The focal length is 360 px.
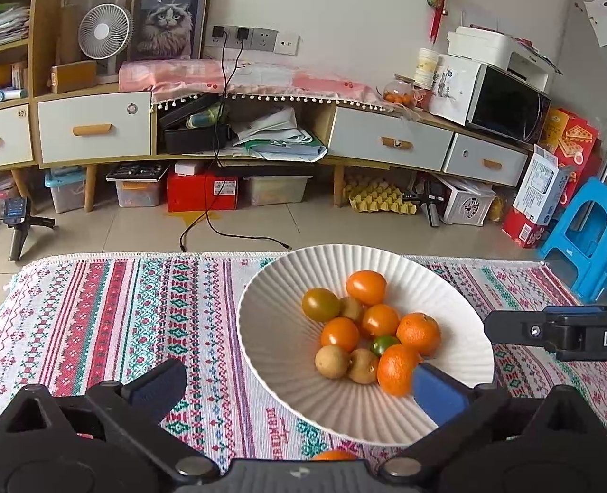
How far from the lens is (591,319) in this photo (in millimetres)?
113

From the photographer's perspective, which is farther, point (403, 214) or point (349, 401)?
point (403, 214)

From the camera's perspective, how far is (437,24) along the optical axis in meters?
1.162

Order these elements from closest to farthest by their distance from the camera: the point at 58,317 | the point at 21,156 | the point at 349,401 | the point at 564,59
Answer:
the point at 349,401 < the point at 58,317 < the point at 21,156 < the point at 564,59

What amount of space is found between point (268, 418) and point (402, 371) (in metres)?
0.099

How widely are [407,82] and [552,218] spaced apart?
0.889m

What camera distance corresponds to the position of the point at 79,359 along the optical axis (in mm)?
234

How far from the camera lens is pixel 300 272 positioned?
320 mm

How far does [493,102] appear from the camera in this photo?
110.2 cm

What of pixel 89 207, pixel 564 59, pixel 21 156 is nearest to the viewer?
pixel 21 156

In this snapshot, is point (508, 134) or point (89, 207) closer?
point (89, 207)

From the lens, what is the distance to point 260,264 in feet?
1.228

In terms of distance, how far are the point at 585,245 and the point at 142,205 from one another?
1.870 m

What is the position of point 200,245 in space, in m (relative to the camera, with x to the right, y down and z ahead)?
(-0.289, -0.006, 0.963)

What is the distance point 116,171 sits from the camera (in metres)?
0.976

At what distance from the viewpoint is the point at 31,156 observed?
817mm

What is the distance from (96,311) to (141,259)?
0.269 feet

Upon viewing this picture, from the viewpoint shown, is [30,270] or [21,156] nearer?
[30,270]

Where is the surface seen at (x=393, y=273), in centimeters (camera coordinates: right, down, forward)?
(8.9, 2.5, 34.0)

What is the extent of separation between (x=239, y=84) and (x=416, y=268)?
0.821 metres

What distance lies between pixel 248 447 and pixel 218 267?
0.640ft

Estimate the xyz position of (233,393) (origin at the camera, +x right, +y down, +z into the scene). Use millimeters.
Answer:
(-52, 107, 240)

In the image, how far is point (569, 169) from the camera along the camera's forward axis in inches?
46.43
